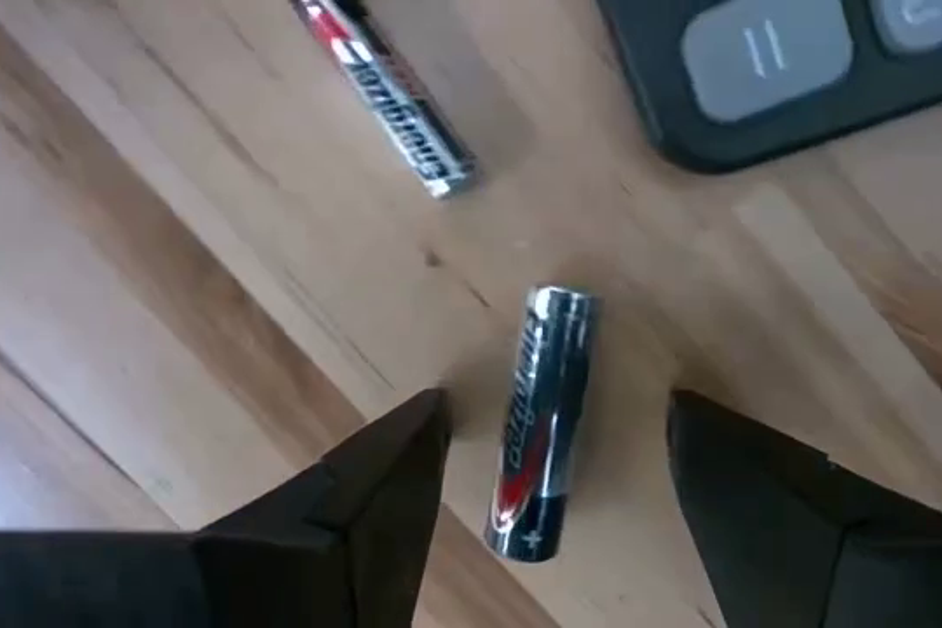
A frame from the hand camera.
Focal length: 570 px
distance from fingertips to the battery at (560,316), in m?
approx 0.028 m
